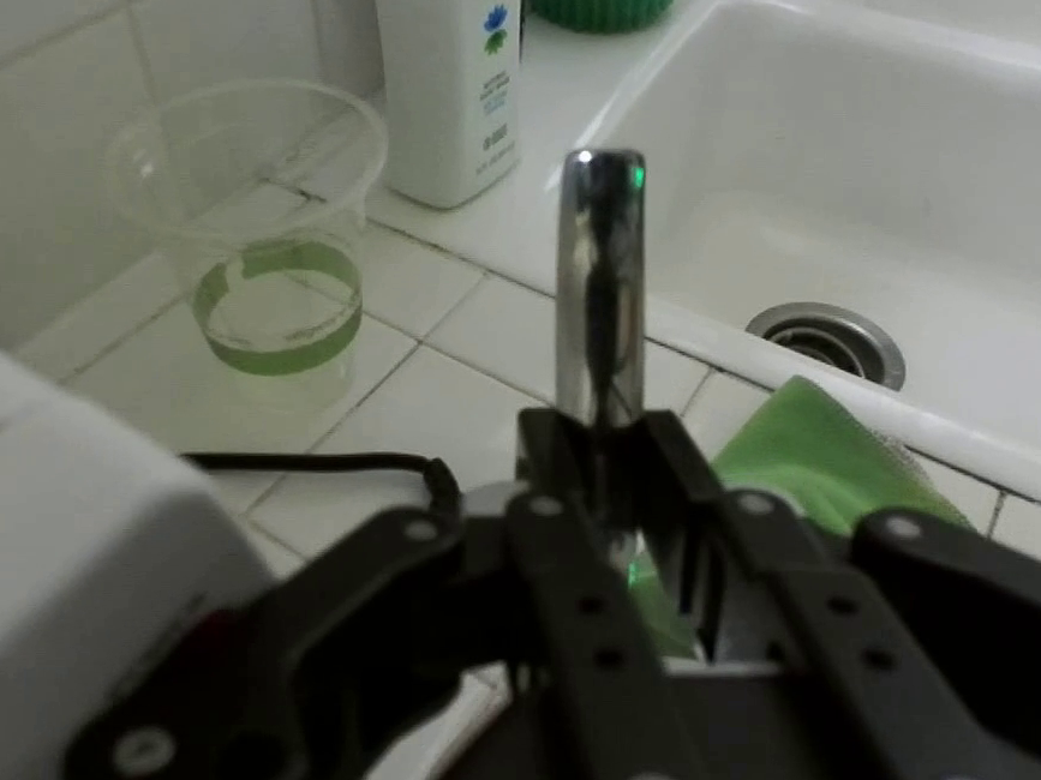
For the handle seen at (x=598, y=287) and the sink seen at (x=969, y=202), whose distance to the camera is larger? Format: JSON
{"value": "sink"}

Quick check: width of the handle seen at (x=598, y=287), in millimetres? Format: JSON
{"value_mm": 16}

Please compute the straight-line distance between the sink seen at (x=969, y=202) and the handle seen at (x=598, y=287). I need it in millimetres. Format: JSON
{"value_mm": 624}

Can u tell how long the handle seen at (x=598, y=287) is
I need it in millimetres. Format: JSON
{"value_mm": 52}

